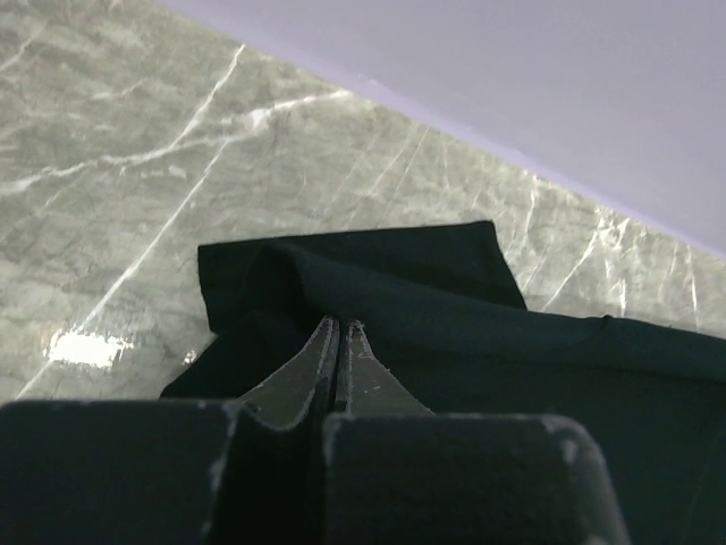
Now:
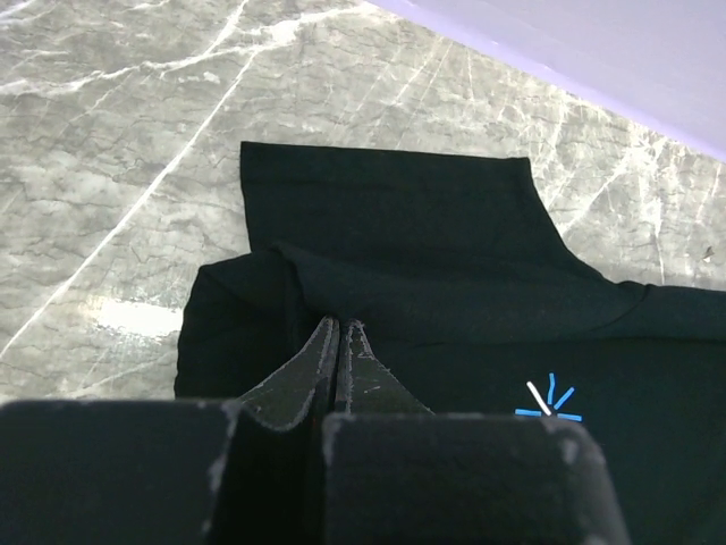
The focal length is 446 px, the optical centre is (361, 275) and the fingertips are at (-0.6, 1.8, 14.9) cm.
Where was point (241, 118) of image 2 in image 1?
[208, 215]
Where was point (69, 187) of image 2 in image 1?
[10, 301]
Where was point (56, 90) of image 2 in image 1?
[0, 190]
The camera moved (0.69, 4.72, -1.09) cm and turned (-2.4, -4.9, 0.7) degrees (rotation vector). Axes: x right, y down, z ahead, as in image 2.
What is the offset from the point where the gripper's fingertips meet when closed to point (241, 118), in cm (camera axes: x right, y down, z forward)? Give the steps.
Same point in image 1: (208, 215)
Lens distortion: small
Corrected for the turn = (208, 215) rotated by (2.4, 4.9, -0.7) degrees = (248, 199)
Parallax in y = 199 - 118 = 81 px
Pixels from centre = 199 - 275 = -76 px
Depth = (focal length * move down - pixels from centre * move ahead) / parallax = (446 * 4.72 - (-76) * (-1.09)) / 81 = (2105.12 - 82.84) / 81 = 2022.28 / 81 = 25.0 cm
Right of the camera = (x - centre x) * depth / focal length = (241 - 361) * 25.0 / 446 = -6.7 cm
Down from the camera = (y - centre y) * depth / focal length = (118 - 275) * 25.0 / 446 = -8.8 cm
Offset = (right, down, depth) - fingertips = (-6.7, -8.8, 25.0) - (-0.6, 1.8, 14.9) = (-6.1, -10.6, 10.1) cm
Between the fingers? no
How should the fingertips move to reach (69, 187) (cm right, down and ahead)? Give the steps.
Same point in image 1: (10, 301)
Lens distortion: small
Corrected for the turn = (10, 301) rotated by (2.4, 4.9, -0.7) degrees = (69, 285)
Parallax in y = 285 - 187 = 98 px
Pixels from centre = 285 - 275 = 10 px
Depth = (focal length * move down - pixels from centre * move ahead) / parallax = (446 * 4.72 - 10 * (-1.09)) / 98 = (2105.12 - (-10.9)) / 98 = 2116.02 / 98 = 21.6 cm
Right of the camera ~ -14.3 cm
Down from the camera ~ -4.3 cm
Offset = (right, down, depth) - fingertips = (-14.3, -4.3, 21.6) - (-0.6, 1.8, 14.9) = (-13.7, -6.1, 6.7) cm
Between the fingers? no
